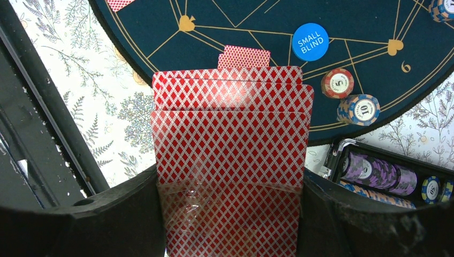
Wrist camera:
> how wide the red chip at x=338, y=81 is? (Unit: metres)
0.042m
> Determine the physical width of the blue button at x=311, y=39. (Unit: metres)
0.049m
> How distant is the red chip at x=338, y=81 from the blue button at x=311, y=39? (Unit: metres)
0.067m
